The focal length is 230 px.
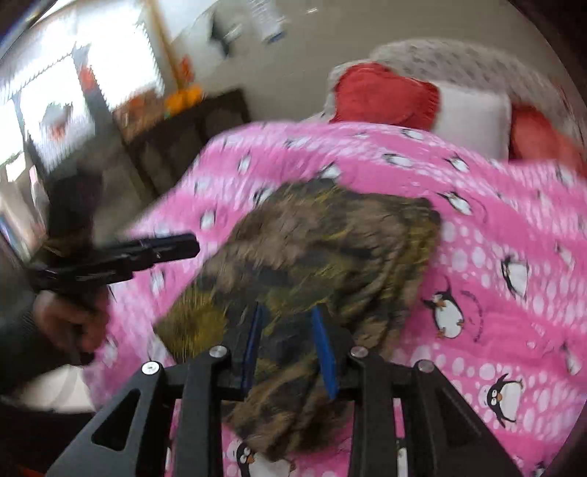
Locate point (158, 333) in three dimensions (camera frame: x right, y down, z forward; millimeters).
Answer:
(-131, 87, 196)

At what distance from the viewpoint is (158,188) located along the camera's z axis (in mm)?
1891

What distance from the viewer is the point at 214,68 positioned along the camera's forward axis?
4.680 ft

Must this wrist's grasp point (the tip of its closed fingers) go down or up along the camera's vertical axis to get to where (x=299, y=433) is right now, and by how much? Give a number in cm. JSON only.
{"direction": "down", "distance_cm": 8.6}

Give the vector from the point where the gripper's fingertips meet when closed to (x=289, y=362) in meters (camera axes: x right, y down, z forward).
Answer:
(0.002, 0.045, 0.020)

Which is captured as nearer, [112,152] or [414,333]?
[414,333]

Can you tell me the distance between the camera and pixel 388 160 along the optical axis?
0.953ft

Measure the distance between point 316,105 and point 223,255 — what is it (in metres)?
1.37

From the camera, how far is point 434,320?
0.529 ft

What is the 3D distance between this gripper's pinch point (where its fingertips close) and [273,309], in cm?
5.9

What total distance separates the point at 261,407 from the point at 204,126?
1903 mm

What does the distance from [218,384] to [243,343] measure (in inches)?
0.86

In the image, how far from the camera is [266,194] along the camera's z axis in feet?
1.20

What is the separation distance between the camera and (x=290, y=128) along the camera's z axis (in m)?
0.46

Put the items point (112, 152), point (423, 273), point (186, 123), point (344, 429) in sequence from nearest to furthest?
1. point (344, 429)
2. point (423, 273)
3. point (186, 123)
4. point (112, 152)

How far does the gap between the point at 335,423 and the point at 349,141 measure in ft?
1.30

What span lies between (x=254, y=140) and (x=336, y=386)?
0.47 meters

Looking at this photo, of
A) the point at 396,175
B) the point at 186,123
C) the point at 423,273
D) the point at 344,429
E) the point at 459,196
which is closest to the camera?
the point at 344,429

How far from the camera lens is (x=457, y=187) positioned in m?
0.22

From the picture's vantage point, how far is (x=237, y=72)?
1.35 m

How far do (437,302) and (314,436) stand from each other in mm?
155

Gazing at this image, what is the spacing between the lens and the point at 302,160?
13.80 inches

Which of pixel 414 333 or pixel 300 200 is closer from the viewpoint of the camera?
pixel 414 333

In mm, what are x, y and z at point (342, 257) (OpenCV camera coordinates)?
(54, 7, 203)

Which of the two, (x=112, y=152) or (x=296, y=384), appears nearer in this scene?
(x=296, y=384)

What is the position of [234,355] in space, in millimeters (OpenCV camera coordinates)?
(-18, 39, 75)

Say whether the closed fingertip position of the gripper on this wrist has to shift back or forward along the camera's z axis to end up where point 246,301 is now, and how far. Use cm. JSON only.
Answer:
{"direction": "forward", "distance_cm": 7.3}
